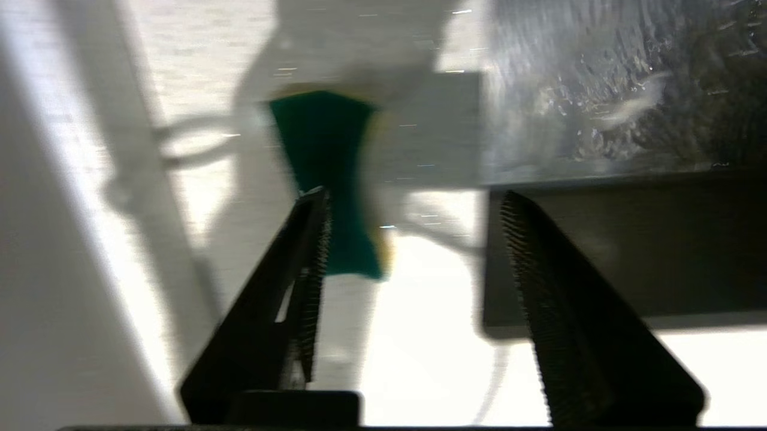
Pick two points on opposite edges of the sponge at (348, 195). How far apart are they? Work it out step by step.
Real size ≈ 9.4 cm
Edges: (317, 90), (374, 278)
Size in pixels = sqrt((374 - 317)^2 + (278 - 90)^2) = 196 px
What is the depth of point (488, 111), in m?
0.18
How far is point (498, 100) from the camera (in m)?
0.18
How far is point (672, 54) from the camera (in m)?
0.17
